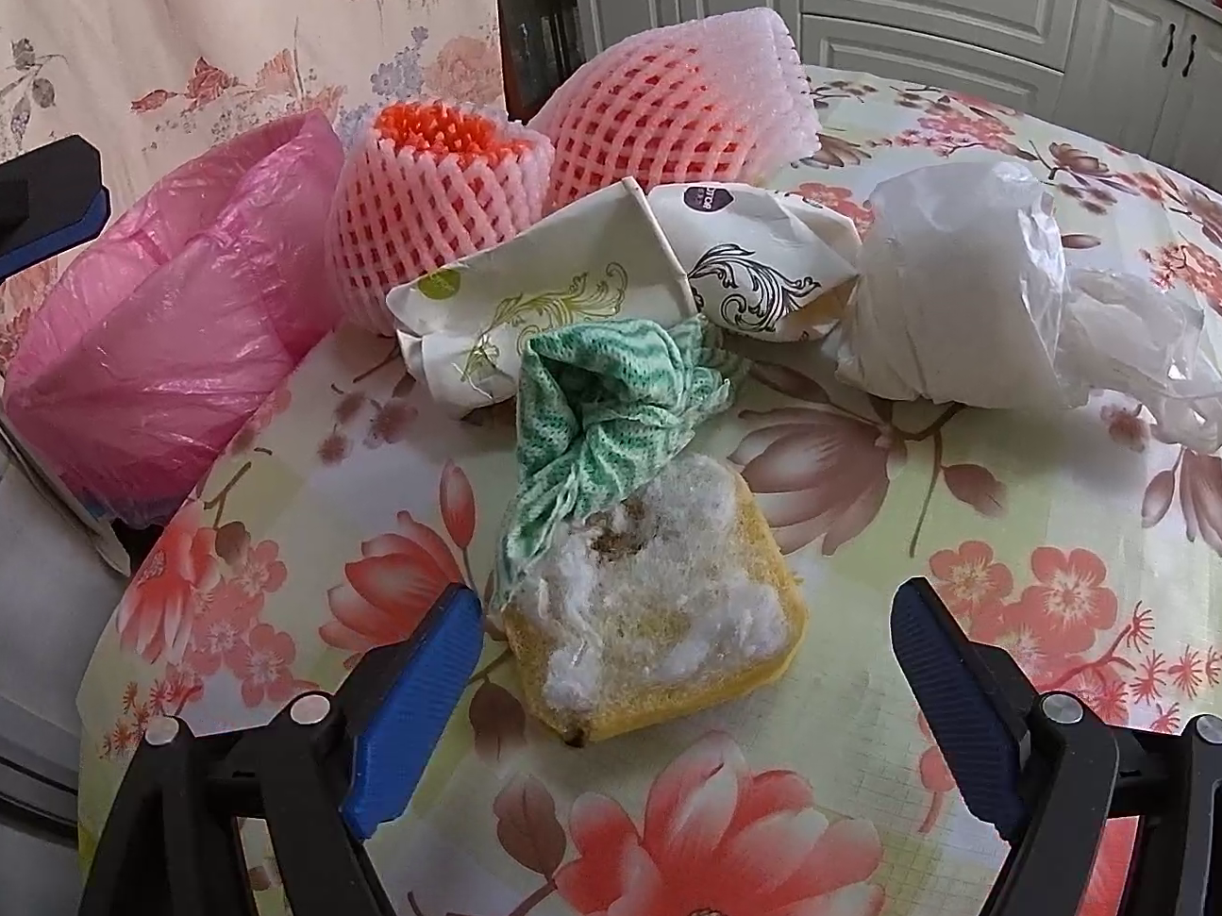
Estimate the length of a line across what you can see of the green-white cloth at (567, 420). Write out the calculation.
Real size ≈ 3.6 cm
Edges: (521, 363), (628, 496)
Size in pixels = √((628 - 521)² + (496 - 363)²) = 171 px
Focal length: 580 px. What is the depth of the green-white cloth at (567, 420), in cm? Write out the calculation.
Distance = focal length · real size / size in pixels = 580 · 3.6 / 171 = 12.2 cm
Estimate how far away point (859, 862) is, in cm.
10.2
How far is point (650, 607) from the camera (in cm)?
11.9
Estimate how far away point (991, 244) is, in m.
0.131
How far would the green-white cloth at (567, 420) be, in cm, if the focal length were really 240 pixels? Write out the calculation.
Distance = focal length · real size / size in pixels = 240 · 3.6 / 171 = 5.1 cm
